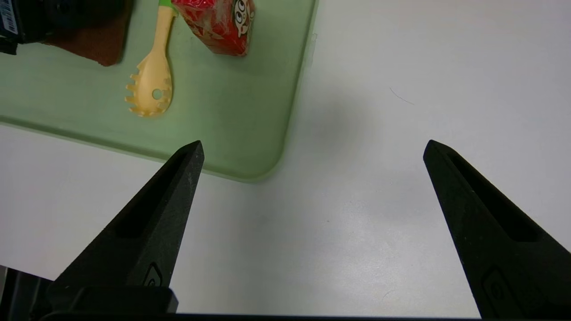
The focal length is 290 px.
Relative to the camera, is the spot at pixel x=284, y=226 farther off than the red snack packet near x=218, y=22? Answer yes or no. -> Yes
